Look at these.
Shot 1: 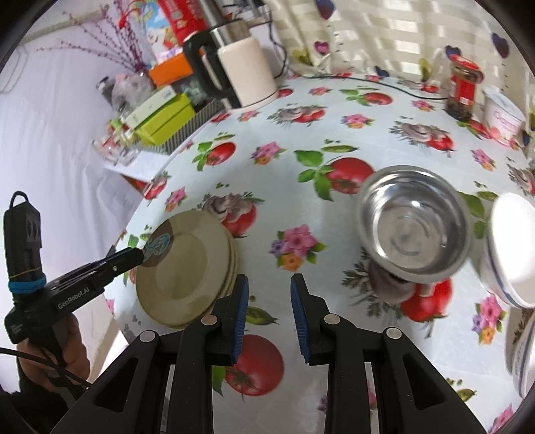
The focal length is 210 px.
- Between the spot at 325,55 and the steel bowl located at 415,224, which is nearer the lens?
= steel bowl located at 415,224
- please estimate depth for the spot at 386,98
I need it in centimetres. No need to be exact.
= 32
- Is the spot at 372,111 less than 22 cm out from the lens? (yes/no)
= no
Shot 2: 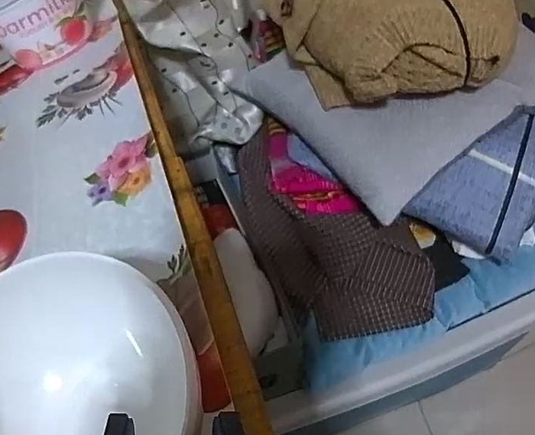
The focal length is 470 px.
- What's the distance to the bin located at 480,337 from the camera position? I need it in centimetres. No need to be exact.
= 50
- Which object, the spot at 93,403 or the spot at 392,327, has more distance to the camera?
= spot at 392,327
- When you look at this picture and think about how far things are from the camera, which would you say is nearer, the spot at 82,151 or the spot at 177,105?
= spot at 82,151
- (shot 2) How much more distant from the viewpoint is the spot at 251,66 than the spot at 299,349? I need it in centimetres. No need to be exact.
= 10
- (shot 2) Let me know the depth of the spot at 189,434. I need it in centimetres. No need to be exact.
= 11
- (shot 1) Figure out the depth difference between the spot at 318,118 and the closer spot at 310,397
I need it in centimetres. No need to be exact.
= 20
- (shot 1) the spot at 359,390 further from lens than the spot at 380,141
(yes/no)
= no
